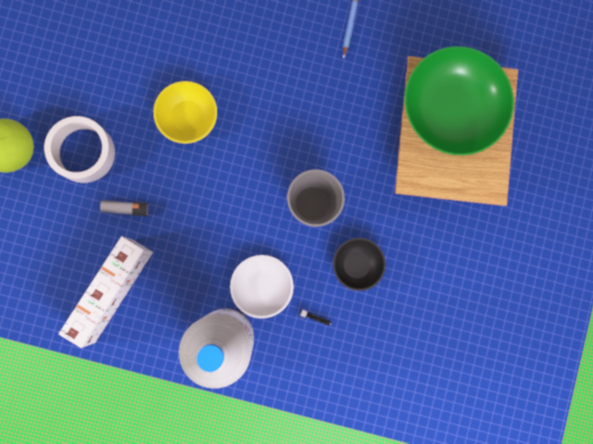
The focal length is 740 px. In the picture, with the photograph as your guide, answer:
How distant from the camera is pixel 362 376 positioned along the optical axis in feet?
3.777

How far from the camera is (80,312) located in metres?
1.055

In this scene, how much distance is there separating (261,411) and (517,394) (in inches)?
33.85

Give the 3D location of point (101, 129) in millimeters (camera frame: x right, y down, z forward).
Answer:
(-292, -138, 1117)

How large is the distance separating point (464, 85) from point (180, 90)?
437 millimetres

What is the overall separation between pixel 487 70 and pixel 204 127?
0.440m

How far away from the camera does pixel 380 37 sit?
1.194 m

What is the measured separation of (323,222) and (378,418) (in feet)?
1.054

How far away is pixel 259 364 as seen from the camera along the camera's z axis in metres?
1.147

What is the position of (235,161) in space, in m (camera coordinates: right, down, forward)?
(-0.095, -0.095, 1.169)

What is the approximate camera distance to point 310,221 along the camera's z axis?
113.4cm

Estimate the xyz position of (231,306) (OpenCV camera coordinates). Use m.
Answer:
(-0.101, 0.131, 1.152)

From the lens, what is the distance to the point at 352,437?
1876mm

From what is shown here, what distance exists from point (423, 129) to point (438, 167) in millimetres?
63

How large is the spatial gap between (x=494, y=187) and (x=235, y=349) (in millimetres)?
481

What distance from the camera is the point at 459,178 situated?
111.4 centimetres

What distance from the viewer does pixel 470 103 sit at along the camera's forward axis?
3.673 feet

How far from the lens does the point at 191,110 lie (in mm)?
1169
